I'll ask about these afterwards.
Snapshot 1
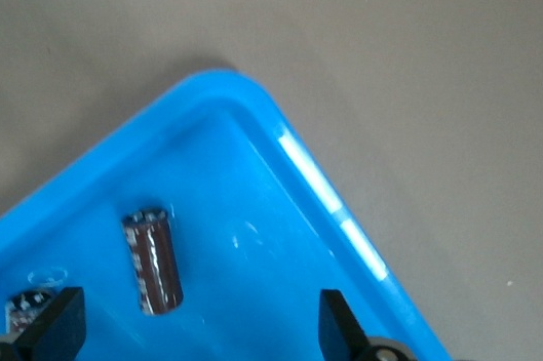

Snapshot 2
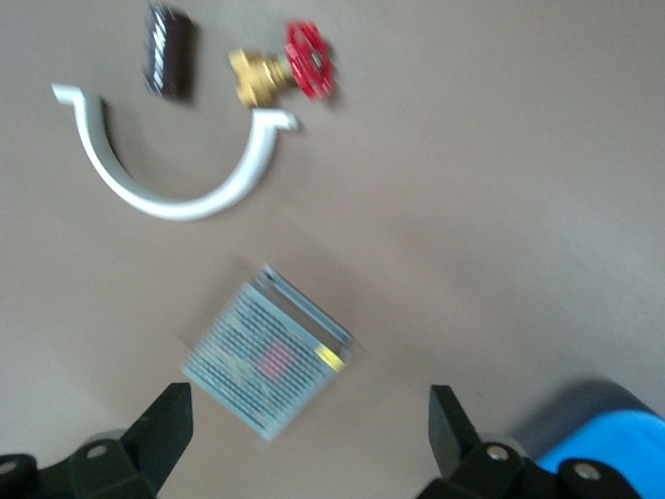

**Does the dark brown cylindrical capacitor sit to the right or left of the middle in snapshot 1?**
left

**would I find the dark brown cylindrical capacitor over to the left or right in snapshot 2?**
left

